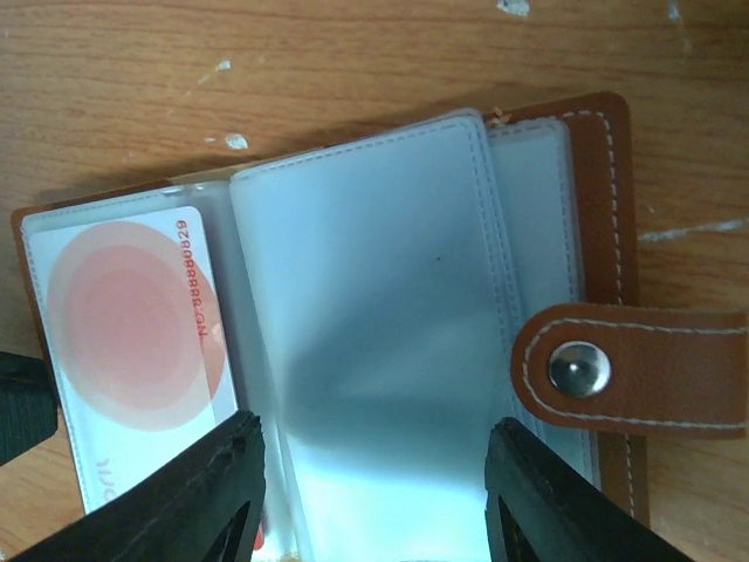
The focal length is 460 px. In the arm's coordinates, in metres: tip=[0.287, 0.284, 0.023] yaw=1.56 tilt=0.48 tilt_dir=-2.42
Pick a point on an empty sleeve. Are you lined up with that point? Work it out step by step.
Empty sleeve: at (375, 305)
Where the gripper would land: (384, 430)
Gap right in the picture ≈ -0.001 m
Gap up in the picture ≈ 0.027 m
Picture right, in the arm's axes = (cos(yaw), sin(yaw)) = (cos(1.56), sin(1.56)) = (0.011, 1.000)
Picture up, in the arm's axes = (-sin(yaw), cos(yaw)) = (-1.000, 0.011)
Move = gap right × picture right + gap up × picture up = -0.001 × (0.011, 1.000) + 0.027 × (-1.000, 0.011) = (-0.027, -0.001) m
New position = tip + move = (0.287, 0.284) + (-0.027, -0.001) = (0.260, 0.283) m
Distance to move = √((-0.027)² + (-0.001)²) = 0.027 m
Lined up (within 0.02 m)? 0.027 ≥ 0.02, so no
